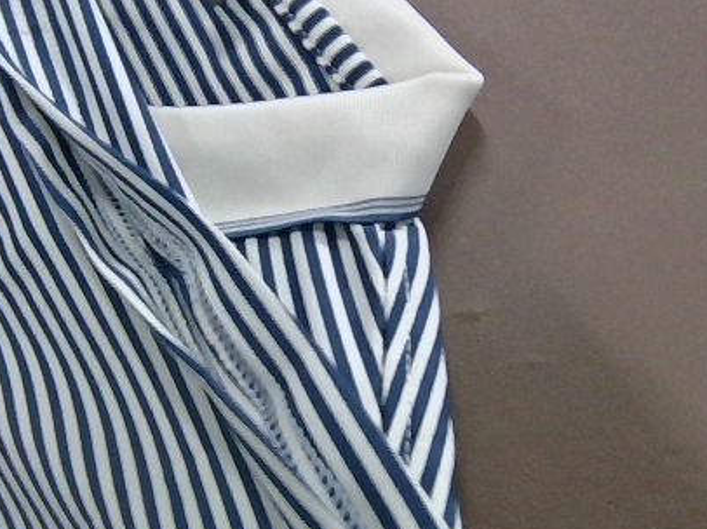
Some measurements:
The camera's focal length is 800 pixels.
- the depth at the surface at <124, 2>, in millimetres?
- The surface at <124, 2> lies at roughly 246 millimetres from the camera.
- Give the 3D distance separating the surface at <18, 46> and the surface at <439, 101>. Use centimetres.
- A straight line from the surface at <18, 46> to the surface at <439, 101> would be 12.1 centimetres long.
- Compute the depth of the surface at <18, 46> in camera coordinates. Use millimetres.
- In camera coordinates, the surface at <18, 46> has a depth of 232 millimetres.
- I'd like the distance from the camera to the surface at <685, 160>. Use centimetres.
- Relative to the camera, the surface at <685, 160> sits at a depth of 21.5 centimetres.
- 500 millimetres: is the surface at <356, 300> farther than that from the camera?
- nope
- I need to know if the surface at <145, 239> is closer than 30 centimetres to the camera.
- yep
